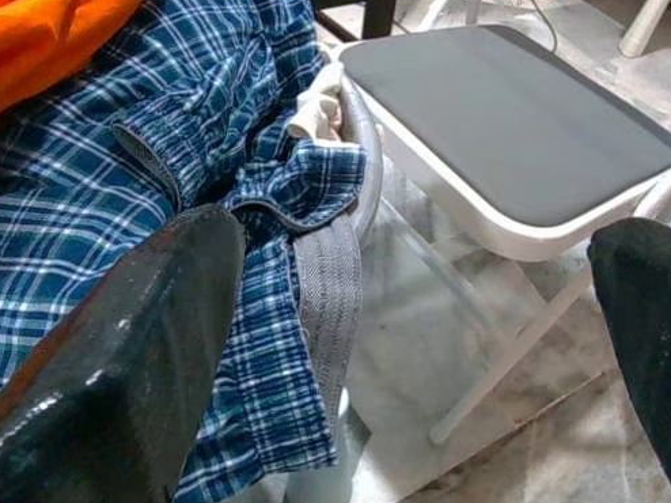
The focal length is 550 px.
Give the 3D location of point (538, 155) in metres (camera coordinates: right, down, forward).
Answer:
(0.235, -0.111, 0.614)

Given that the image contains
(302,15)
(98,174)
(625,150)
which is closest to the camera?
(98,174)

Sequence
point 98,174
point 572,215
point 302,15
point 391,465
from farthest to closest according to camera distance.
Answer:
point 391,465, point 572,215, point 302,15, point 98,174

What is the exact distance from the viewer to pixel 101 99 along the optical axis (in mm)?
255

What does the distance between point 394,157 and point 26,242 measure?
467 millimetres

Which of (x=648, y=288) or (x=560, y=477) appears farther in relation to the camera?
(x=560, y=477)

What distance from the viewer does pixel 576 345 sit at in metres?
0.957

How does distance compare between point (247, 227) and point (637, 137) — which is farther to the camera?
point (637, 137)

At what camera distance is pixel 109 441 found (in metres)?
0.064

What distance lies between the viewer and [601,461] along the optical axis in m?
0.836

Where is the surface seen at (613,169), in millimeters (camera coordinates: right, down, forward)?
(331, -97, 626)

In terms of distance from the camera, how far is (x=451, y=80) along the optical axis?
696 mm

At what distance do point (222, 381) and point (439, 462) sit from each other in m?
0.696

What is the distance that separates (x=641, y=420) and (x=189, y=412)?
7.1 centimetres

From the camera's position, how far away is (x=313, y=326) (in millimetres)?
232

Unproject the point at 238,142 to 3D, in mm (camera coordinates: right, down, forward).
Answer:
(-50, -57, 287)

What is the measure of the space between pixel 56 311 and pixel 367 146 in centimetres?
18.5

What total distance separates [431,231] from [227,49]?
0.826m

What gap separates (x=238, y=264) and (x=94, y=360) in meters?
0.045

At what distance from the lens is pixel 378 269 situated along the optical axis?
1028mm

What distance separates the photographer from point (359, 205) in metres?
0.289

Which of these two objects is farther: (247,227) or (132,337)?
(247,227)

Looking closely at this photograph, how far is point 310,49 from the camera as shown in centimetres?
34.8
